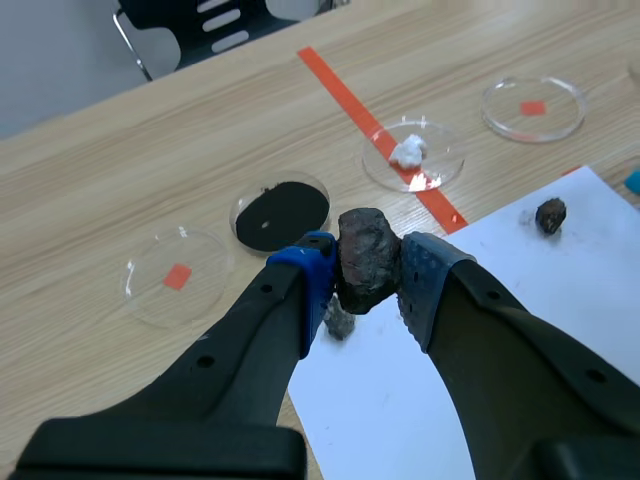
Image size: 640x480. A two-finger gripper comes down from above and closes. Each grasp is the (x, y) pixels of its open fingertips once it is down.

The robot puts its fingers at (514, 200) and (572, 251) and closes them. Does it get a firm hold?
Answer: Yes

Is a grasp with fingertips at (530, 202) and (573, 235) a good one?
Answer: Yes

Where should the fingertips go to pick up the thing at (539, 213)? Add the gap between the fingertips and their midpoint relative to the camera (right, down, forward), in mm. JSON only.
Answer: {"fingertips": [[520, 209], [576, 231]], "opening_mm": 41, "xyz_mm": [171, -21, 297]}

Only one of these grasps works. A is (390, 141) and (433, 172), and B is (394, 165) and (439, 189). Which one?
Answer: A

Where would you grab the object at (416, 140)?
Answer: [[390, 145], [432, 168]]

